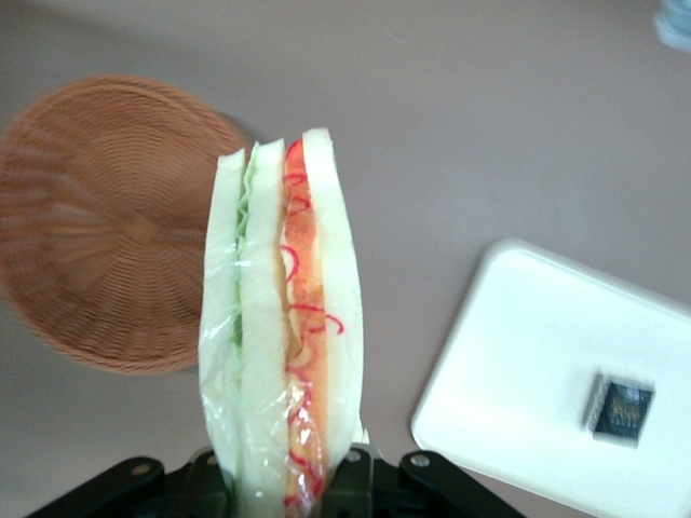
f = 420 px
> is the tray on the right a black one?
no, it's white
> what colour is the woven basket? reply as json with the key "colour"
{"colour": "brown"}
> Taking 11 in as the threshold, is the spot at pixel x=495, y=157 beyond it from the camera? Answer yes or no.
Yes
> Is the spot at pixel x=174, y=277 more distant from the camera than 10 in? Answer yes or no.
Yes
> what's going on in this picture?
a black gripper is holding a plastic-wrapped sandwich above a grey surface, with a round woven basket on the left and a white tray with a small dark chip-like object on it to the right.
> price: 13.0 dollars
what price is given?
13.0 dollars
> Seen from the camera, which is farther off, the sandwich @ x=284, y=324 or the spot at pixel x=161, y=174?
The spot at pixel x=161, y=174
